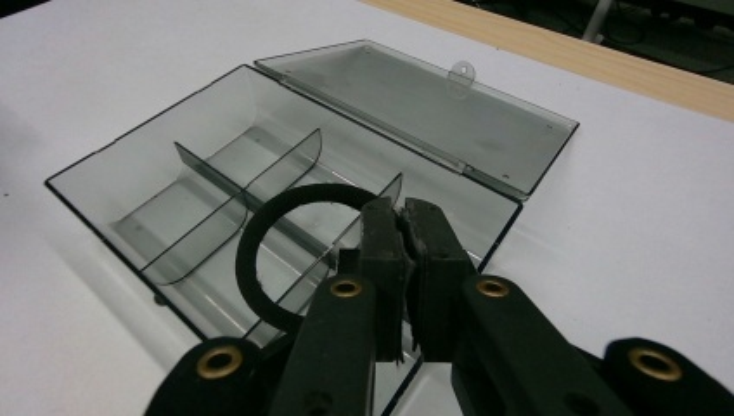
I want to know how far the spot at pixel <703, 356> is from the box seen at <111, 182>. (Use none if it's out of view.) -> 296 millimeters
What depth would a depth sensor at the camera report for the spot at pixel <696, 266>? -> 192 millimeters
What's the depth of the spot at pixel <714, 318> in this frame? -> 176 millimeters
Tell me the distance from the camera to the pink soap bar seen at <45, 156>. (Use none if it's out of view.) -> none
